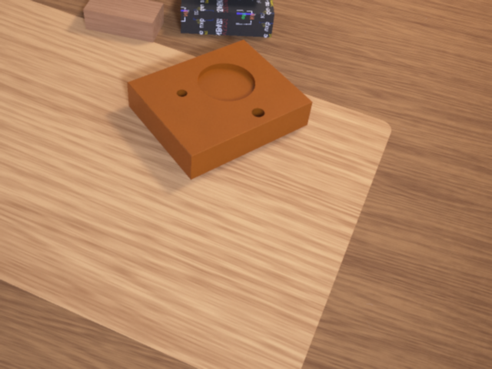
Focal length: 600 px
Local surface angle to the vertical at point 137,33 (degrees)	0
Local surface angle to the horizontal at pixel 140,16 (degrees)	1
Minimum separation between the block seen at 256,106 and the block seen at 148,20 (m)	0.06
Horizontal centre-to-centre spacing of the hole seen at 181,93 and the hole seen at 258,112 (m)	0.06
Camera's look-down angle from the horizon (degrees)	49
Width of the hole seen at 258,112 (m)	0.01
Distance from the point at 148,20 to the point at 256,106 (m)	0.13
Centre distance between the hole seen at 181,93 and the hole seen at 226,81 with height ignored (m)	0.04
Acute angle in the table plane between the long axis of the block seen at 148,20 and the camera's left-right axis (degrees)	12
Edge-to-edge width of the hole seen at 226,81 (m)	0.04
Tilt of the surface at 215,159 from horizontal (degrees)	90
